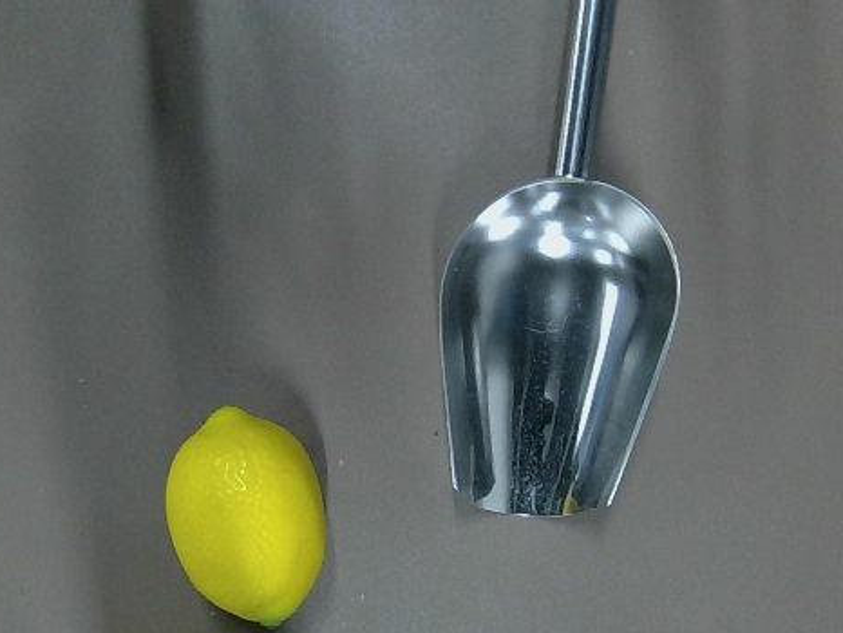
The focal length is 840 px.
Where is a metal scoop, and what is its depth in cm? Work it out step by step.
Pixel: (561, 344)
Edge pixels: (559, 91), (559, 516)
Size in pixels = 516 - 91 = 425 px
True size ≈ 19.0 cm
Depth = focal length * true size / size in pixels = 840 * 19.0 / 425 = 37.6 cm
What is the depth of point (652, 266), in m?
0.338
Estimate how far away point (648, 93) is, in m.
0.372
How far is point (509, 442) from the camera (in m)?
0.366
